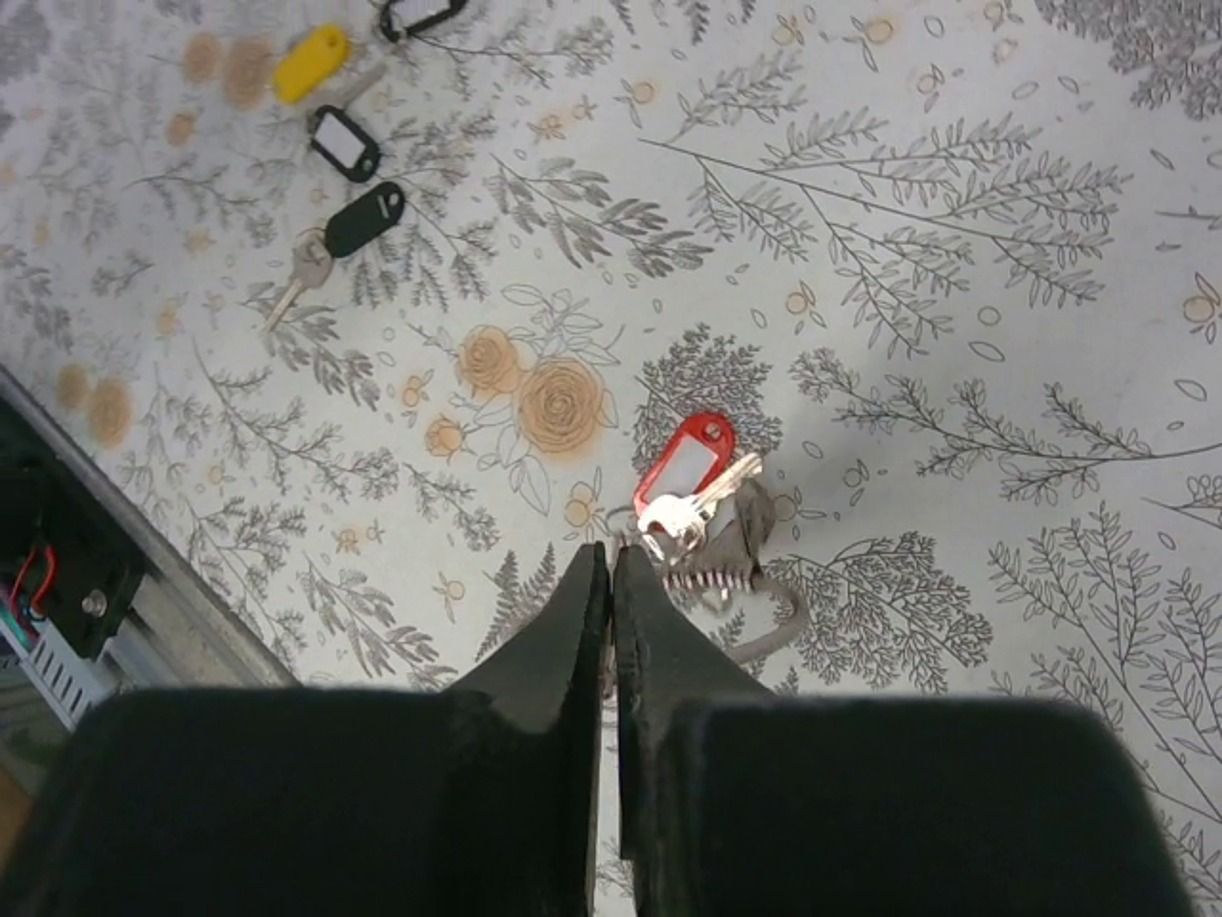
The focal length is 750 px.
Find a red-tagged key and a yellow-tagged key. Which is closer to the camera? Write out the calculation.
Red-tagged key: pixel (697, 453), depth ≈ 27.2 cm
Yellow-tagged key: pixel (316, 58), depth ≈ 35.8 cm
Compare the depths: 27.2 < 35.8
Closer to the camera: red-tagged key
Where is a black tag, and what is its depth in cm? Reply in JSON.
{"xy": [375, 211], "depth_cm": 34.1}
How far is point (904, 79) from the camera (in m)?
0.250
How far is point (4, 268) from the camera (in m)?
0.466
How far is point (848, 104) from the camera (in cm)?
25.8
